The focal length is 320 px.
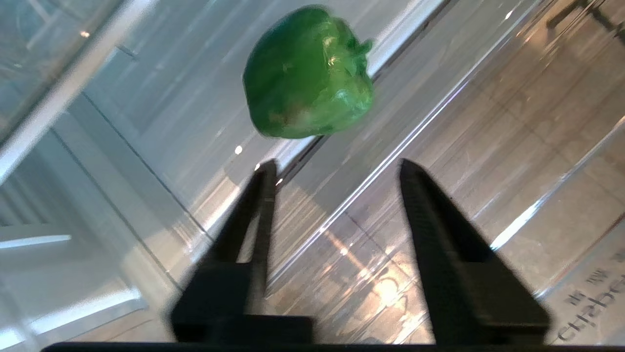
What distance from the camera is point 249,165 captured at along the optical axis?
26.9 cm

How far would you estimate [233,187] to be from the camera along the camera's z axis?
268 millimetres

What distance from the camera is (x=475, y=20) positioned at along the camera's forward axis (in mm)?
240

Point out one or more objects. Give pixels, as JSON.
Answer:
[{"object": "clear fridge drawer", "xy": [439, 161]}, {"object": "green bell pepper", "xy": [308, 73]}]

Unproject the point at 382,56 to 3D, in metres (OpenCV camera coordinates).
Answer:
(0.054, -0.097, 0.252)

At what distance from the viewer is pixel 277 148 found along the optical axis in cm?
26.3

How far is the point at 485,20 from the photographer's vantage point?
23.9 centimetres

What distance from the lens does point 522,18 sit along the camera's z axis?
235mm

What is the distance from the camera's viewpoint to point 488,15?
239 mm

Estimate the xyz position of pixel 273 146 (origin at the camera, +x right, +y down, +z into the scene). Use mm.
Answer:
(-35, -26, 264)

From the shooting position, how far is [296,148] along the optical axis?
0.257 meters
